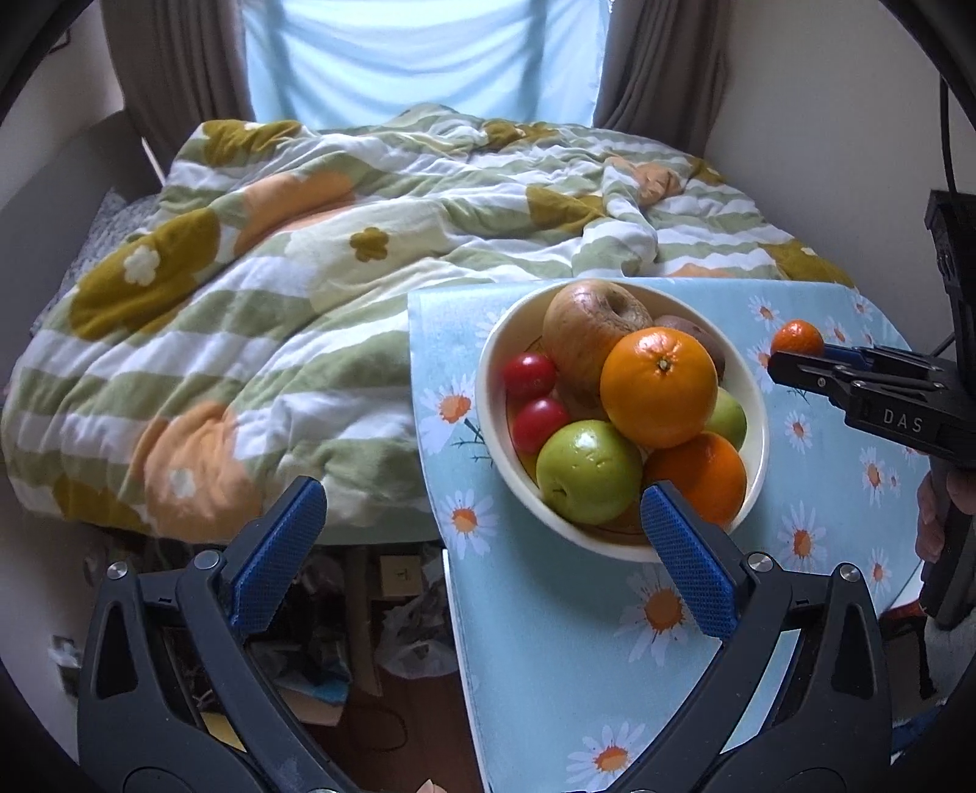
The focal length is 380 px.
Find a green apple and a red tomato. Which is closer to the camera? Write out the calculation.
Green apple: pixel (587, 469), depth ≈ 16.2 cm
Red tomato: pixel (530, 373), depth ≈ 22.2 cm
Comparison: 16.2 < 22.2
Closer to the camera: green apple
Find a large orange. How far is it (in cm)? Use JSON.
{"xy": [659, 381], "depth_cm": 14.8}
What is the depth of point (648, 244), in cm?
56.4
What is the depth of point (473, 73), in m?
1.049
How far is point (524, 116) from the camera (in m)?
1.221
